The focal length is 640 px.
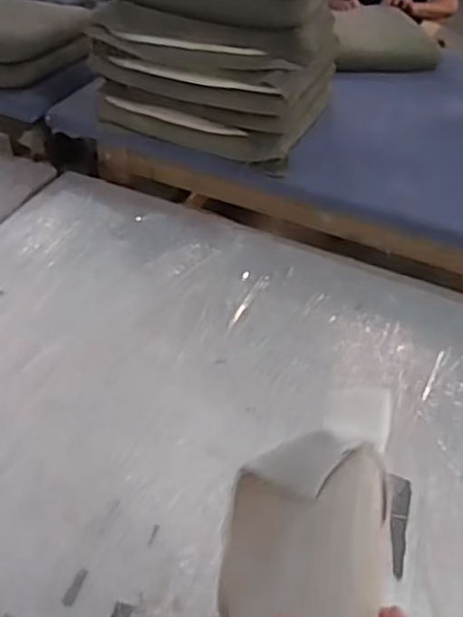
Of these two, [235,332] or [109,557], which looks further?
[235,332]

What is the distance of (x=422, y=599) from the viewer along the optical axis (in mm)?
897

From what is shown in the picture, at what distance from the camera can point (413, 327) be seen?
125.7cm

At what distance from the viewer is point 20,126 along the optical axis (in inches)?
61.74

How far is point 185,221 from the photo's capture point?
146.5 centimetres

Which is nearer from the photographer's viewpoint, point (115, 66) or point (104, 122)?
point (115, 66)

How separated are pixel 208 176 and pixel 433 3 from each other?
1332 mm

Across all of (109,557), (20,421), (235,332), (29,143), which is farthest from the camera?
(29,143)

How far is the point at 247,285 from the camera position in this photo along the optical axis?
1.311 m

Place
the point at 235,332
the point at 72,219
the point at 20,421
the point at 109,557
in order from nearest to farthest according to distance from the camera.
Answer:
the point at 109,557 < the point at 20,421 < the point at 235,332 < the point at 72,219

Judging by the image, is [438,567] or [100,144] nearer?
[438,567]

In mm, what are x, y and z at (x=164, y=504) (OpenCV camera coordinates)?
(-99, 284, 958)

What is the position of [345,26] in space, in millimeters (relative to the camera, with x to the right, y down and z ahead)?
(307, -760, 1705)

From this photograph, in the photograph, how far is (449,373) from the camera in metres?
1.174

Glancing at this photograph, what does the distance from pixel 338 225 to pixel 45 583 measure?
949 millimetres

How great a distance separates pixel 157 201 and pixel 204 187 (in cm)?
12.7

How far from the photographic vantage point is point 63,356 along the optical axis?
1.125m

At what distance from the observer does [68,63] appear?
1556 mm

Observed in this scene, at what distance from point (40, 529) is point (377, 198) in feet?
3.267

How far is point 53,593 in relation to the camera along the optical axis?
858 millimetres

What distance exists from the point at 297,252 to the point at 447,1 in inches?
56.91

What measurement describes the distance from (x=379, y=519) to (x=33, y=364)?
2.457ft

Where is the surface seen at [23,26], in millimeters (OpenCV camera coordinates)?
(-523, -710, 1551)
